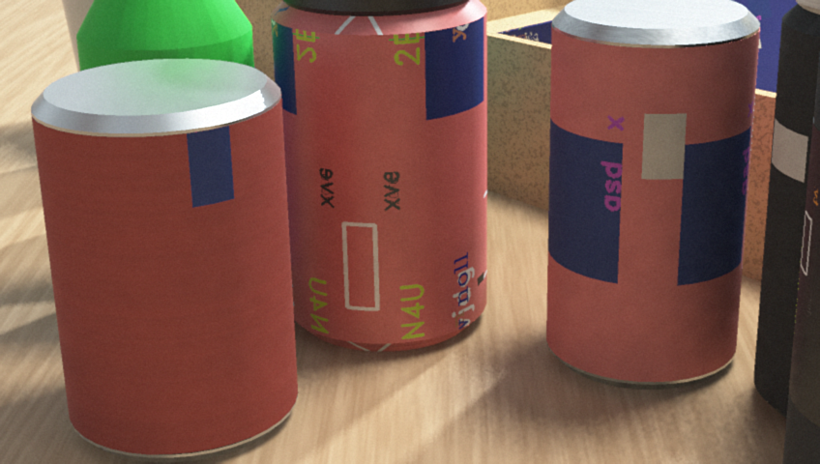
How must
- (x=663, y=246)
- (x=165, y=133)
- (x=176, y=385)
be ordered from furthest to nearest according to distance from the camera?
1. (x=663, y=246)
2. (x=176, y=385)
3. (x=165, y=133)

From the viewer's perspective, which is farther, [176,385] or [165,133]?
[176,385]

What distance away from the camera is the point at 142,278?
385mm

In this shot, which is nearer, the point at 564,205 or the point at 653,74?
the point at 653,74

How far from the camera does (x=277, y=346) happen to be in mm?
416

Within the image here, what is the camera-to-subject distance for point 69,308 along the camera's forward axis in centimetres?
40.1

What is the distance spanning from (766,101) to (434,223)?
5.62 inches

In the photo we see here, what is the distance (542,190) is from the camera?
2.010 ft

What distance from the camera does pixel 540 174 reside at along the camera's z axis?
61.1 centimetres

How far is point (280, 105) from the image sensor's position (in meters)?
0.404

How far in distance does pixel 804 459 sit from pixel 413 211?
160 millimetres

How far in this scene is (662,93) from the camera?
409 mm

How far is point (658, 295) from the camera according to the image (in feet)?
1.419

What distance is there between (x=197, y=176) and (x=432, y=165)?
102 millimetres

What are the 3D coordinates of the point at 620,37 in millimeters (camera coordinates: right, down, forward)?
(64, -59, 408)

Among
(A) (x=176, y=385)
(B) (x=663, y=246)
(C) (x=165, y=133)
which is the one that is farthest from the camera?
(B) (x=663, y=246)

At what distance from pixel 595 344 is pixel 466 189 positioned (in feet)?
0.229

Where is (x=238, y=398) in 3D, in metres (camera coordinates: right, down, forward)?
(-0.052, 0.050, 0.407)

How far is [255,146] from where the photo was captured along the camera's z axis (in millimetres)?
389

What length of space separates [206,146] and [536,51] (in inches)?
9.87

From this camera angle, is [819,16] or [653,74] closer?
[819,16]

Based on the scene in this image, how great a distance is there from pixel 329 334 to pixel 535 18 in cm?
55.5

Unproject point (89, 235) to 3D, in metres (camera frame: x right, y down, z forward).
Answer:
(-0.092, 0.001, 0.385)
